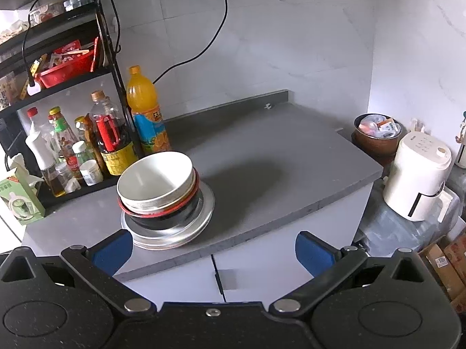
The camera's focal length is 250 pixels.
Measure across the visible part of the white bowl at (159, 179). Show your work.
True size ≈ 14.9 cm
Edges: (120, 197), (192, 164)
Size in pixels = √((192 - 120)² + (197 - 164)²) = 79 px
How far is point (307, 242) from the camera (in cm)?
11.3
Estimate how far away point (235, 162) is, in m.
0.684
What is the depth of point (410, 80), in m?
0.822
